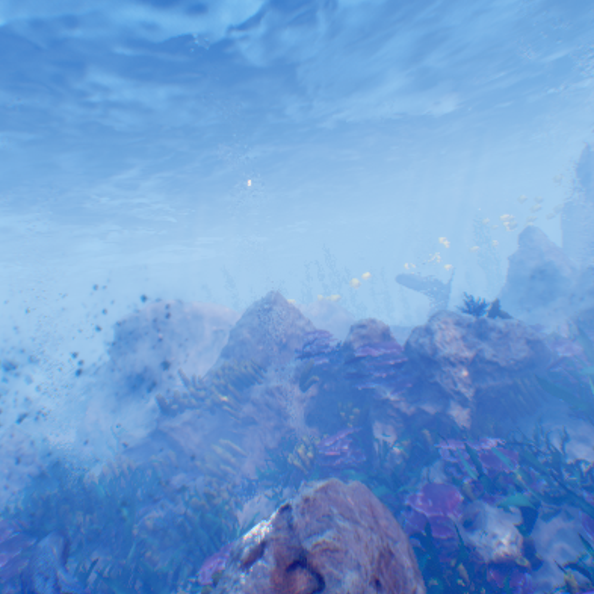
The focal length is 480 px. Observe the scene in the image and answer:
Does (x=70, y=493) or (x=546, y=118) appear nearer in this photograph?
(x=70, y=493)

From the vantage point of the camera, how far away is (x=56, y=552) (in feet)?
20.3

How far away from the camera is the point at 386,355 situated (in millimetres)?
11160

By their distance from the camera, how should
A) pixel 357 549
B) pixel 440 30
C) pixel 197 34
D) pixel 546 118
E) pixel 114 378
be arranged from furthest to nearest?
pixel 546 118 → pixel 114 378 → pixel 440 30 → pixel 197 34 → pixel 357 549

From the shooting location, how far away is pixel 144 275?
7277cm

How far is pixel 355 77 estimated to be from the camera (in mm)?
19235

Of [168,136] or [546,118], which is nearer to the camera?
[168,136]

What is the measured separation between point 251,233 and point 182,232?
11.7 m

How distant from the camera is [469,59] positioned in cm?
1985

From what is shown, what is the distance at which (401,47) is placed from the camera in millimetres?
17397

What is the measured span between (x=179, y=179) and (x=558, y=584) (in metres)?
26.2

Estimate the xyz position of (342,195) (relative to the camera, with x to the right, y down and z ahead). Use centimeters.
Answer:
(426, -968, 4440)

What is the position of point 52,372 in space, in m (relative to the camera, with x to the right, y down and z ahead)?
(-12.31, 3.62, 25.12)

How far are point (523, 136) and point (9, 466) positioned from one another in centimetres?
3841

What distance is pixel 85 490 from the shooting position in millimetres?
11289

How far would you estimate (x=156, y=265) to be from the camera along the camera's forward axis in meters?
64.0

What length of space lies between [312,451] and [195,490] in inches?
101

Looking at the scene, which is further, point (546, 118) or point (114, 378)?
point (546, 118)

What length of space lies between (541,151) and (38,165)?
4280cm

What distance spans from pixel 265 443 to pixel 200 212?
29.3m

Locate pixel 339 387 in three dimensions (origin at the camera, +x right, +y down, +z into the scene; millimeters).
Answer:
(979, 2003, 11478)

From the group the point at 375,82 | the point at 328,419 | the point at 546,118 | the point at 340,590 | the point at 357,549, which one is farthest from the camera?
the point at 546,118

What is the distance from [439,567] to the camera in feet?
24.3
